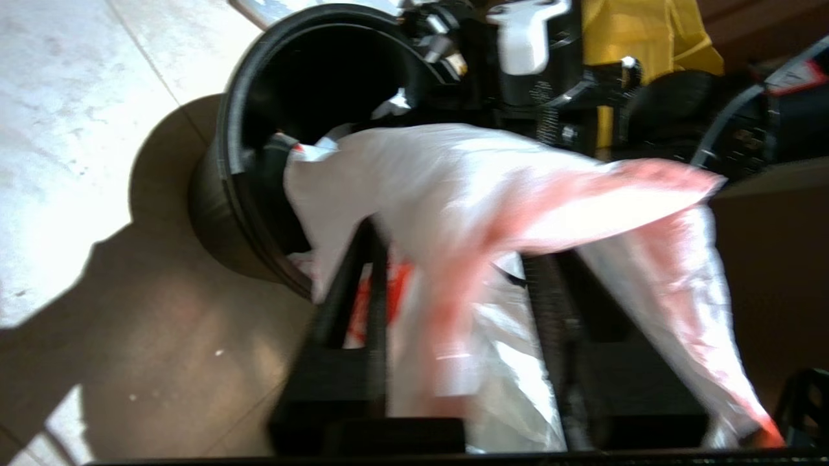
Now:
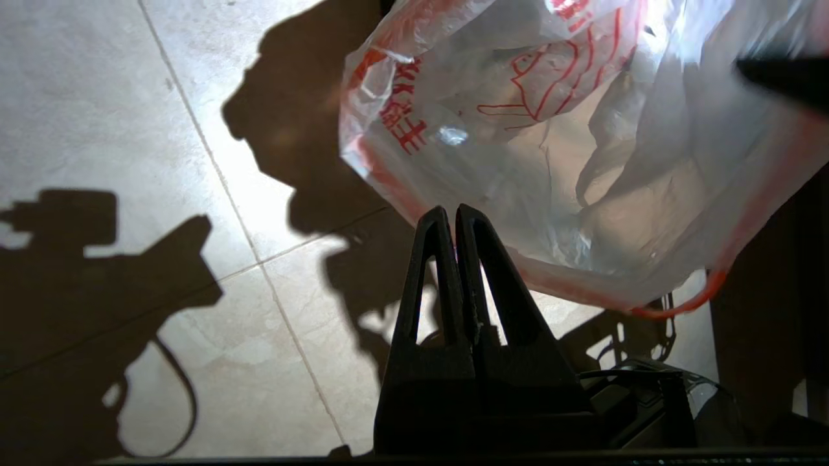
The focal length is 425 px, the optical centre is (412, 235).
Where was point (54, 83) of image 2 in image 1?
out of view
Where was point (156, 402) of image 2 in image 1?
out of view
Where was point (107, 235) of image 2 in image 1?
out of view
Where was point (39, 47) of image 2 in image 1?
out of view
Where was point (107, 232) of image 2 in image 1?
out of view
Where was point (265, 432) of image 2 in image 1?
out of view
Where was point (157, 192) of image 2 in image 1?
out of view
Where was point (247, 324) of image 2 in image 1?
out of view
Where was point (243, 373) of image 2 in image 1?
out of view
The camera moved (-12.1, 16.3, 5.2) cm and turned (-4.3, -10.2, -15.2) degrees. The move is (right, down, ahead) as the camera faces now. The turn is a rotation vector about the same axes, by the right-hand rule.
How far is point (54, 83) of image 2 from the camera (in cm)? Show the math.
In image 1: out of view, so can't triangulate
Depth by eye: about 35.5 cm
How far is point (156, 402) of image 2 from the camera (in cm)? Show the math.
In image 1: out of view, so can't triangulate
Depth by eye: about 40.7 cm
